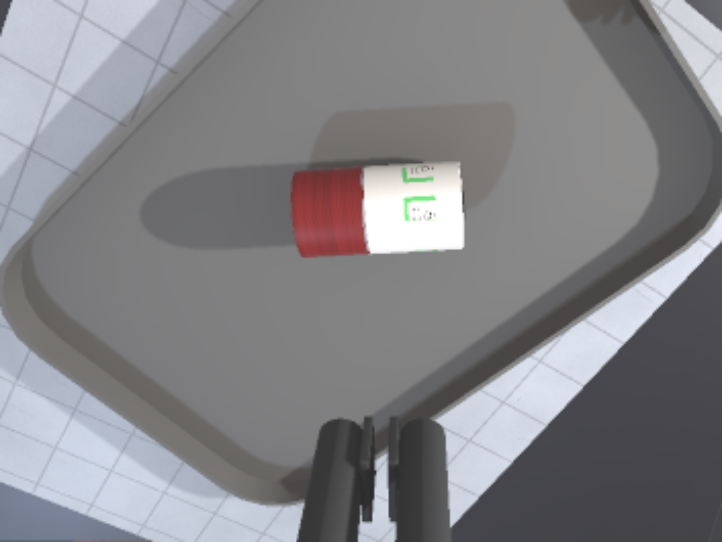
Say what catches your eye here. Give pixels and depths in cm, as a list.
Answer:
- tray (363,80): 24.4 cm
- battery (377,209): 23.3 cm

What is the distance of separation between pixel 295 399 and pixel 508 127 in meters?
0.16

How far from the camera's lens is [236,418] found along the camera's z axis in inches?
12.59

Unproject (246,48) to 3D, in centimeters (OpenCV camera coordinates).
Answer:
(-4.1, -8.0, 24.3)

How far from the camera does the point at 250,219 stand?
0.894 ft

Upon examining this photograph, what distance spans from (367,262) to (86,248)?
0.380 feet

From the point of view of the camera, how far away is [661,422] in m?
0.31

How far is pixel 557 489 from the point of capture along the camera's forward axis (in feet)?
1.09

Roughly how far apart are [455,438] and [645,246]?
0.13 metres

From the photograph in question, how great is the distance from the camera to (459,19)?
0.23m

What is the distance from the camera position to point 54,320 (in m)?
0.30

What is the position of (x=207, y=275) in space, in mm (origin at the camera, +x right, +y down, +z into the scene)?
(-65, 2, 285)

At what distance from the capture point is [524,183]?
0.843 ft

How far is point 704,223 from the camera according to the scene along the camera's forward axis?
24.6 cm
